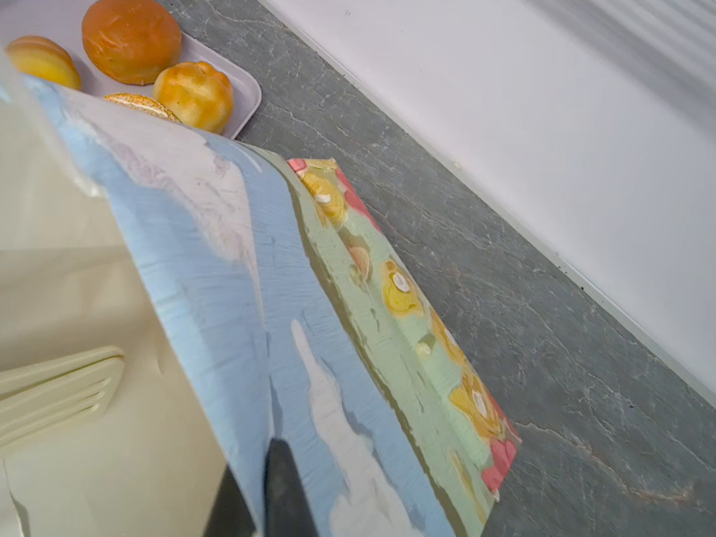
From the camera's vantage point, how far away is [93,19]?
13.77 inches

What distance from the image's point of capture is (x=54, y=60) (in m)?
0.307

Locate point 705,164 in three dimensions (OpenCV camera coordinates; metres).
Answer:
(0.295, -0.091, 0.464)

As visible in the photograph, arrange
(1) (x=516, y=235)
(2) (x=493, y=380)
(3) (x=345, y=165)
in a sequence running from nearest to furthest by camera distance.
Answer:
(2) (x=493, y=380)
(3) (x=345, y=165)
(1) (x=516, y=235)

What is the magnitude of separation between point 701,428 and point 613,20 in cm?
36.9

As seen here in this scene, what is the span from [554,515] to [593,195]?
11.37 inches

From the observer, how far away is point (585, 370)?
1.619ft

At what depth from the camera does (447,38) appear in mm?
491

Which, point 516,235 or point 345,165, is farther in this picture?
point 516,235

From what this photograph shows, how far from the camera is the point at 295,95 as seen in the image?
18.95 inches

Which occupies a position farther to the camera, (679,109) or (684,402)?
(684,402)

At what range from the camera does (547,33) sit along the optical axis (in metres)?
0.453

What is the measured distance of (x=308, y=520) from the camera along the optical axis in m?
0.077

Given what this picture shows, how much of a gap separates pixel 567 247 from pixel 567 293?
0.055m

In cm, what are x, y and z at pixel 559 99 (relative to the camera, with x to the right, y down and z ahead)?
(19.1, -16.1, 48.1)

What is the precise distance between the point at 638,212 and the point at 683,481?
22.7cm

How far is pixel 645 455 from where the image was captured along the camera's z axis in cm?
48.0

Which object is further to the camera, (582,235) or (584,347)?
(582,235)

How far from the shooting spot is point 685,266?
0.523 metres

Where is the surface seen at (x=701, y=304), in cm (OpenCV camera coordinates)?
(32.8, 2.7, 53.8)

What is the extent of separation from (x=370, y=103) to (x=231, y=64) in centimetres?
17.1

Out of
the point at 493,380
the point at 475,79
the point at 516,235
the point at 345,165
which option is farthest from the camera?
the point at 516,235

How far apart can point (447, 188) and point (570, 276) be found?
6.09 inches
